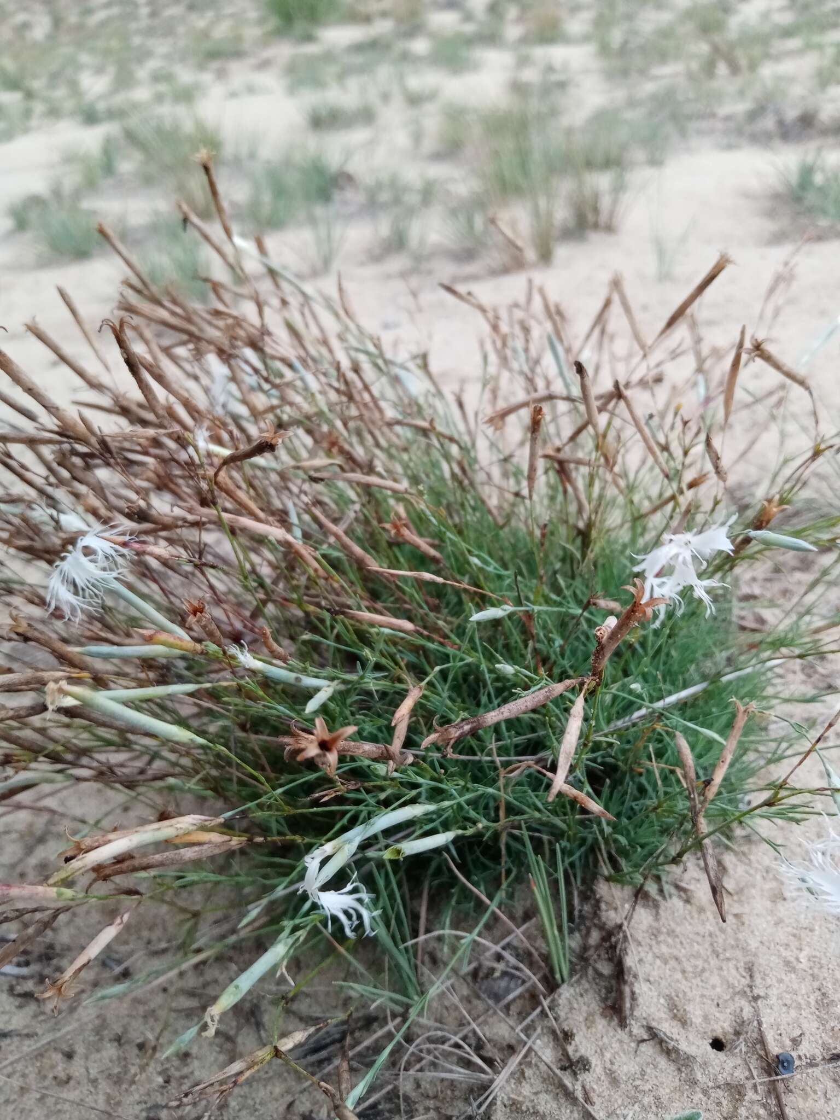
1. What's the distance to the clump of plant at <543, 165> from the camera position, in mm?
about 1344 millimetres
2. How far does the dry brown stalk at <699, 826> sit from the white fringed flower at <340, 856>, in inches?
about 4.6 inches
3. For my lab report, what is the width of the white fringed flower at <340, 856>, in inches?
about 1.1 inches
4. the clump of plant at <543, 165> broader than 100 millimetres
yes
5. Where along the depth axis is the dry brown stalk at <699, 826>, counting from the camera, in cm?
about 39.1 centimetres
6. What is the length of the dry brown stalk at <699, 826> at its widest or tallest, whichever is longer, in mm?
about 62 millimetres
